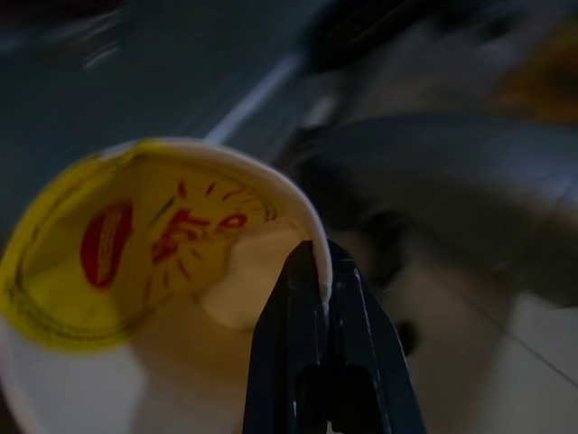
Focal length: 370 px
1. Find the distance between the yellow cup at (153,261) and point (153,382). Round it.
0.04 m
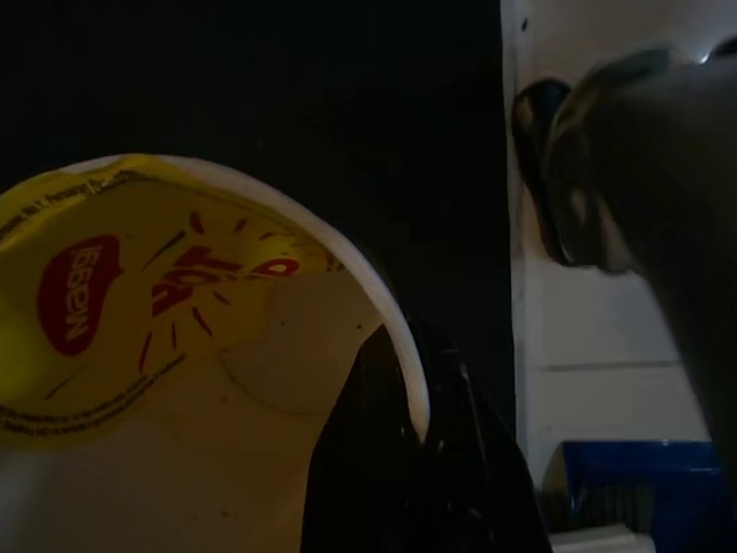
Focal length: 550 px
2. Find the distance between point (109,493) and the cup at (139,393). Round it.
0.02 m
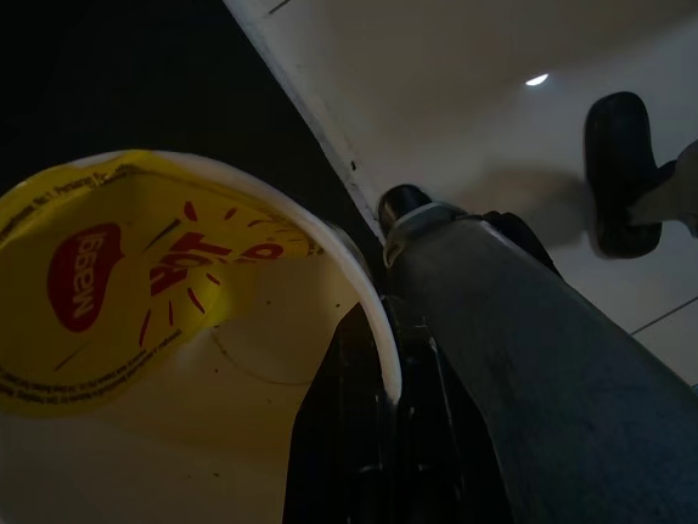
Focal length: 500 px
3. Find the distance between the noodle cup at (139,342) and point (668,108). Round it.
0.67 m
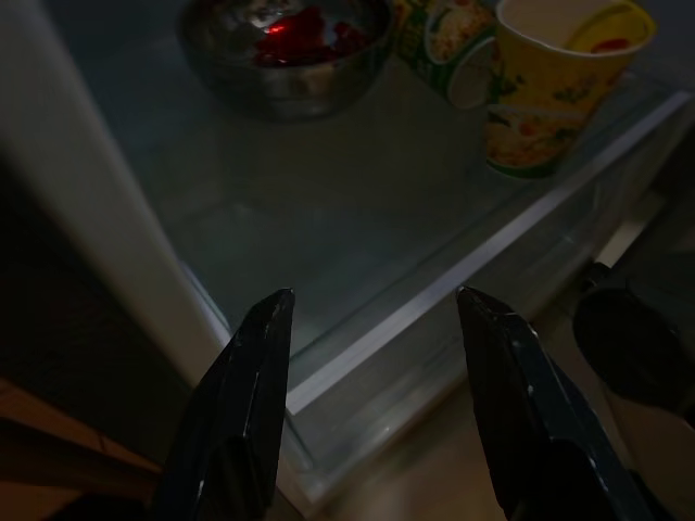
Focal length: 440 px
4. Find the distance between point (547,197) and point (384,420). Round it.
0.26 m
